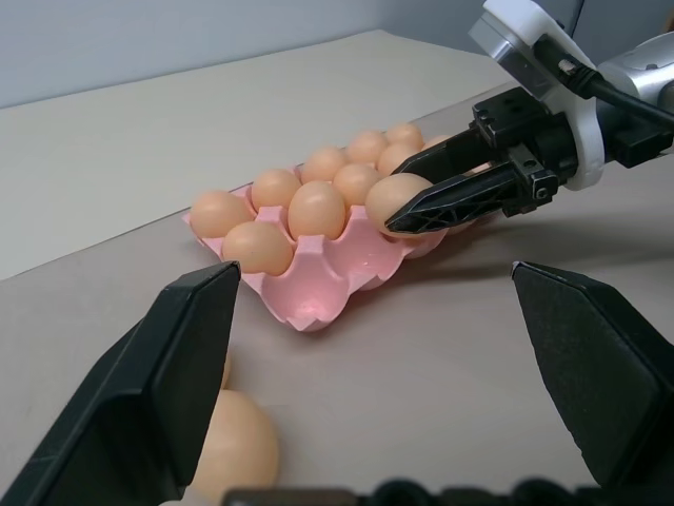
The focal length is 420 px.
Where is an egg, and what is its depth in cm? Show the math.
Pixel: (317, 211)
Opposite edges: (289, 210), (345, 210)
Size in pixels = 345 - 289 = 56 px
Real size: about 3.8 cm
Depth = focal length * real size / size in pixels = 420 * 3.8 / 56 = 28.5 cm
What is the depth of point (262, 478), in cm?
16.3
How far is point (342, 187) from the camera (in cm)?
28.8
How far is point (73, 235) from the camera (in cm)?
32.0
